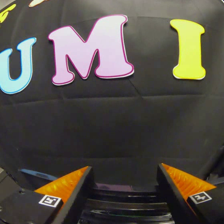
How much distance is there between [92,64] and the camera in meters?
0.516

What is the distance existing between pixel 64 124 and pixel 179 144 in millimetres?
599

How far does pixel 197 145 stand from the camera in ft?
1.947

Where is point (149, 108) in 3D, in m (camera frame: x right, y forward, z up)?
(0.160, 0.556, 0.019)

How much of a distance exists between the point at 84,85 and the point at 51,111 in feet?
0.755

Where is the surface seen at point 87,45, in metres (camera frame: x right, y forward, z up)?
(-0.109, 0.485, 0.322)

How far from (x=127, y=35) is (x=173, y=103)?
392mm

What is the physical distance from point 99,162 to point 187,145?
500 millimetres

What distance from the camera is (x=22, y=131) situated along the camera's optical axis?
0.670 m

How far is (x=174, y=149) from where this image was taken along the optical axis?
0.617 m

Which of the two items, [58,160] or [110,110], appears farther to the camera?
[58,160]

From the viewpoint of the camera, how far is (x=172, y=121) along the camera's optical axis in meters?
0.565

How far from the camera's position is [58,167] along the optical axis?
2.447 feet

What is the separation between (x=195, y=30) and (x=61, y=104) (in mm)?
747

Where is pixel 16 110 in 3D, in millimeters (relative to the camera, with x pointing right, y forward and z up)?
(-558, 624, 12)

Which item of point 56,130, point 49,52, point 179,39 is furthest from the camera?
point 56,130

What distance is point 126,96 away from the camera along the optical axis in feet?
1.798

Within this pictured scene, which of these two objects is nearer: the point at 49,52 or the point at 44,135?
the point at 49,52

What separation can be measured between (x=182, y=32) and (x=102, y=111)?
1.810ft

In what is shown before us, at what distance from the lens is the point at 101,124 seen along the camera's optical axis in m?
0.606

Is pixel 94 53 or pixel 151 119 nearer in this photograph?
pixel 94 53

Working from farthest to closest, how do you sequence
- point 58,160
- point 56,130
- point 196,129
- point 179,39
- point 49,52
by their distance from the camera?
point 58,160 → point 56,130 → point 196,129 → point 49,52 → point 179,39

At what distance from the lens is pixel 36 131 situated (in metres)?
0.659
